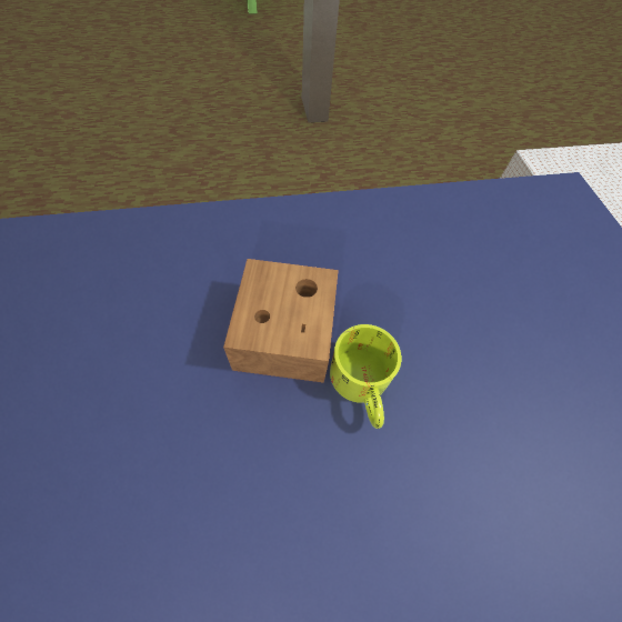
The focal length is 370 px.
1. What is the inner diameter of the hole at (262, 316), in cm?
2 centimeters.
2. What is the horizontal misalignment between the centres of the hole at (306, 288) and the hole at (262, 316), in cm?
6 centimeters.
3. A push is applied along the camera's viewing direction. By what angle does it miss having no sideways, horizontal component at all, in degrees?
30 degrees.
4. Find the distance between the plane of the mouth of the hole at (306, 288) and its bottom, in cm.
3 centimeters.
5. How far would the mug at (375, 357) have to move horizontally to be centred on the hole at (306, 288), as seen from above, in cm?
11 centimeters.
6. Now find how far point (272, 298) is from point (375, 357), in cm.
16 centimeters.
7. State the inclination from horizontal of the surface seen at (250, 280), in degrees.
0 degrees.
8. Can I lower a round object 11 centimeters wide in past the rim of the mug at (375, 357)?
Nope.
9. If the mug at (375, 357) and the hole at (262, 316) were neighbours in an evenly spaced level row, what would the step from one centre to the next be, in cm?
13 centimeters.
